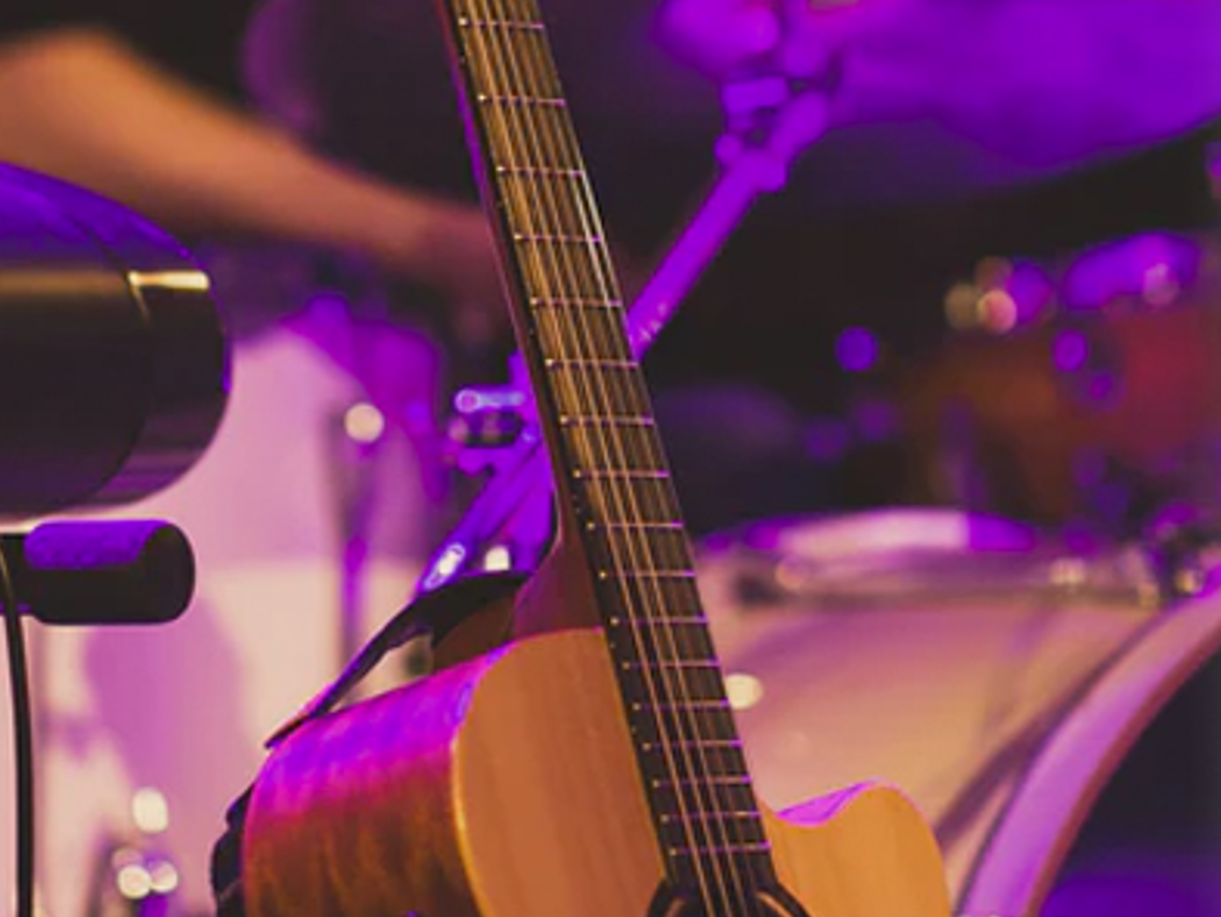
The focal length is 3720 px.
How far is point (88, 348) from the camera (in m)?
1.267
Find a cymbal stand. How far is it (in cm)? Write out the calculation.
Pixel: (680, 267)
Edges: (426, 590), (804, 88)
Size in pixels = √((804 - 426)² + (590 - 88)²) = 628 px
Physical size ≈ 29.6 cm
Depth = focal length · physical size / size in pixels = 3720 · 29.6 / 628 = 175.3 cm
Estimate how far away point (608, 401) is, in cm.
140.8
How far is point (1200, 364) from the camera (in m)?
2.081
